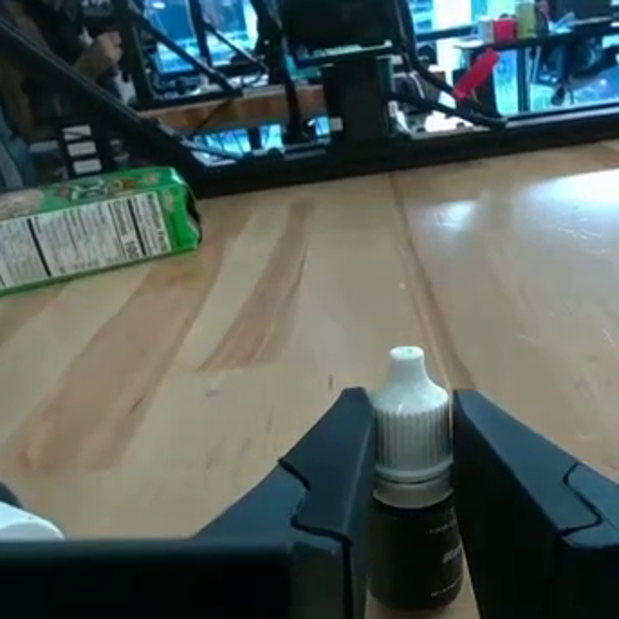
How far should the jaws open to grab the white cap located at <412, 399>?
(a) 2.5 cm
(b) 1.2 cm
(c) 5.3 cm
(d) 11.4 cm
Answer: b
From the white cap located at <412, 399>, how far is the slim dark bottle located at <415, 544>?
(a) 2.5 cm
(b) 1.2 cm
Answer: a
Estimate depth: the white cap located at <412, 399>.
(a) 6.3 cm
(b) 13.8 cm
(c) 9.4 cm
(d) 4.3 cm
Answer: c
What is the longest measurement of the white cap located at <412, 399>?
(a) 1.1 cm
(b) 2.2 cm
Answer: b
